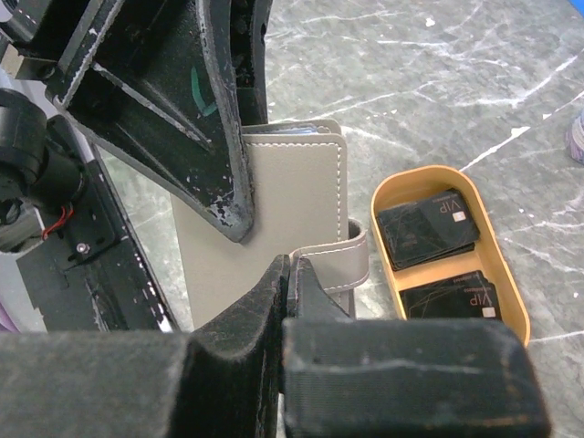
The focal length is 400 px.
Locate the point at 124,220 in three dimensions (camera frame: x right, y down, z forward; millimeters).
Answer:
(-190, 2, 458)

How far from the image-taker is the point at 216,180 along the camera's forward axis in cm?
15.1

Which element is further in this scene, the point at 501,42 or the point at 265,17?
the point at 501,42

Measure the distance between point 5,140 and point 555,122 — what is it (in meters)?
0.542

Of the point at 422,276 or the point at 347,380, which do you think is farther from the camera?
the point at 422,276

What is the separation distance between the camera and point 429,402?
0.030 metres

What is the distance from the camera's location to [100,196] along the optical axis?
0.464 metres

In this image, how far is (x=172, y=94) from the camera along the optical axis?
146mm

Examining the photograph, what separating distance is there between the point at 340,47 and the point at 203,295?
41.1 centimetres

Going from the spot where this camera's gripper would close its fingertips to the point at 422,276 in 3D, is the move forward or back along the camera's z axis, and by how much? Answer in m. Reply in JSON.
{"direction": "forward", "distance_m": 0.235}

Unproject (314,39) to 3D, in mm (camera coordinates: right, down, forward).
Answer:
(29, -228, 501)

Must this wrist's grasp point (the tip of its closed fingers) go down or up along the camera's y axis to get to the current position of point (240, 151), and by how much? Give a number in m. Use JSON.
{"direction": "up", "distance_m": 0.042}

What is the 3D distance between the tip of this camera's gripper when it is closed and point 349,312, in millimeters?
35

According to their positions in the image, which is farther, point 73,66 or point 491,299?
point 491,299

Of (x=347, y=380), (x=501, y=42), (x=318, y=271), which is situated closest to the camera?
(x=347, y=380)

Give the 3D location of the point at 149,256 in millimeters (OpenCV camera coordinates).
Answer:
(-156, 42, 441)

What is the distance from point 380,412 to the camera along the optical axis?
0.030 meters

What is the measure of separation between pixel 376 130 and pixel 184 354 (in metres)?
0.440

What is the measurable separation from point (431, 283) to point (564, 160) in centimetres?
19.9

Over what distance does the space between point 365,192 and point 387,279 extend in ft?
0.325

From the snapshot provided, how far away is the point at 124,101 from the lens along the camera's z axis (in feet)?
0.495

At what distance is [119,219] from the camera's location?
0.455 metres

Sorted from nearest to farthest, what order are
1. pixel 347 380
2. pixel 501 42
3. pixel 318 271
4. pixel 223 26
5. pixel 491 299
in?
pixel 347 380, pixel 223 26, pixel 318 271, pixel 491 299, pixel 501 42

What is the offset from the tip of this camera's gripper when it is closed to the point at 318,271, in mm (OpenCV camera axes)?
(10, 3, 7)

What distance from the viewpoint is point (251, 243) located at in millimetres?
162

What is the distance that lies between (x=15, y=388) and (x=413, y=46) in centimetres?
52.6

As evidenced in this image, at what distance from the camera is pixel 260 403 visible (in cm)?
5.8
